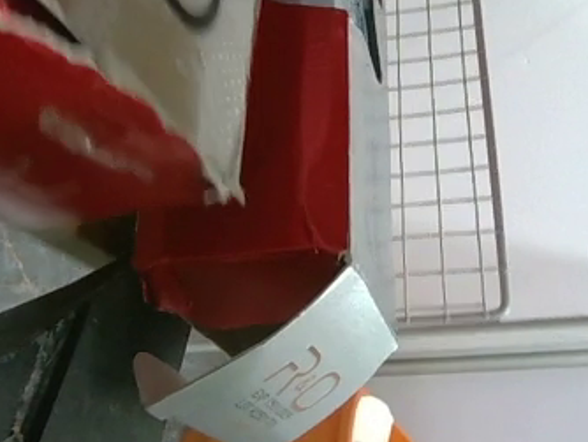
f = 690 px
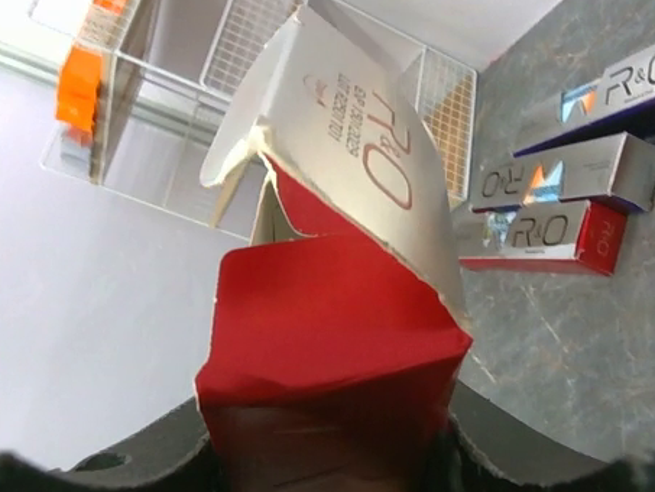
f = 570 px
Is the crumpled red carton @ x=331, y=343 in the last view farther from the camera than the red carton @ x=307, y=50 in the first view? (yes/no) No
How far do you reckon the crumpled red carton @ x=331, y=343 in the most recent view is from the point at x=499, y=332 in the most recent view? ~479 mm
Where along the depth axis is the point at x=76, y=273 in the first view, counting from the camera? ~550 mm
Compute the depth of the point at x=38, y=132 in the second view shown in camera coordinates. ~888 mm
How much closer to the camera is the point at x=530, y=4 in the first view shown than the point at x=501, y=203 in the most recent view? 175 mm
